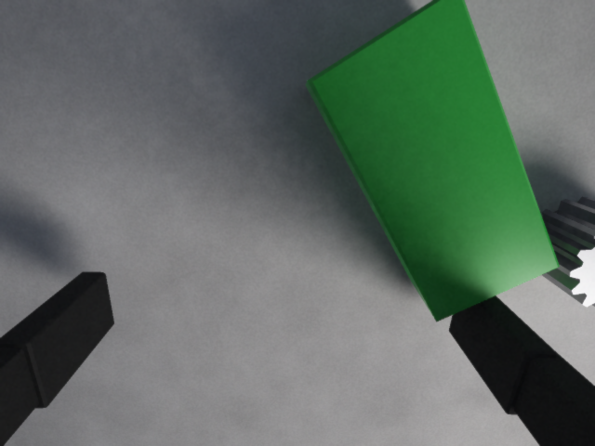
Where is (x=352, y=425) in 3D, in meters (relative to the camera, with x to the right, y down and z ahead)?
(0.022, 0.081, 0.133)

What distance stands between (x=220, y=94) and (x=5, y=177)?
0.070 meters

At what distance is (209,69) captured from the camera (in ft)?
0.289

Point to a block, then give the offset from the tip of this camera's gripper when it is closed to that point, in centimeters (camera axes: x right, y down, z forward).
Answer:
(437, 158), offset (3.5, -3.9, -2.7)

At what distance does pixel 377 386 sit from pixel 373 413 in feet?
0.044

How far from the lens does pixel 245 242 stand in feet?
0.346

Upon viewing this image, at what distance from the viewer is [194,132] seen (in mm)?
94

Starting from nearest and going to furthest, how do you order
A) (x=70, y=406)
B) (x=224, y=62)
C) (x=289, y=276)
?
(x=224, y=62) < (x=289, y=276) < (x=70, y=406)

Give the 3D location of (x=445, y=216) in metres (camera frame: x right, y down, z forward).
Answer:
(0.035, -0.002, 0.078)

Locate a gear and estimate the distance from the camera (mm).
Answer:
(574, 248), 87 mm

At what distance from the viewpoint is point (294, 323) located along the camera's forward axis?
0.116 metres

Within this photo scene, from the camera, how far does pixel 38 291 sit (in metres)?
0.112

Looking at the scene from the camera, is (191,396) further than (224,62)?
Yes

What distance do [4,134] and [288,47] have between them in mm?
84

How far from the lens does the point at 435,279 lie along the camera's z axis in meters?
0.084

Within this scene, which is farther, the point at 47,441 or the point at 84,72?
the point at 47,441

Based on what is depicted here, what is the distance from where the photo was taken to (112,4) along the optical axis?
0.083 m

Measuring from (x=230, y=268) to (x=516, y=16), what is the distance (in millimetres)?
106

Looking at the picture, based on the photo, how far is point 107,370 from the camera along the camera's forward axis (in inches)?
4.87
